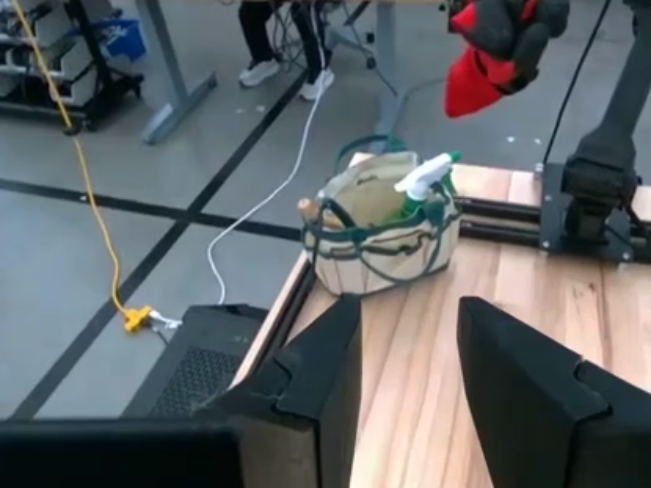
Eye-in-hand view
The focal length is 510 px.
(1) Can you tell how much farther the camera is from pixel column 43, row 123 than from the green vessel at column 427, row 173?
Solution: 236 cm
(2) Can you tell how much farther the camera is from pixel column 185, row 383 than from the red glove at column 494, row 44?
Solution: 47 cm
(3) Can you tell how much farther the camera is from pixel column 134, row 18 than from pixel column 232, row 253?
Solution: 159 cm
(4) Can you tell how much farther the camera is from pixel column 66, row 234 than from pixel column 581, row 330?
Solution: 163 cm
(5) Work out how far pixel column 105, row 234 is from the camera's viewpoint.
Solution: 221 cm
(6) Using depth, how far is pixel column 134, row 18 from the red glove at column 494, row 44?
Solution: 387 cm
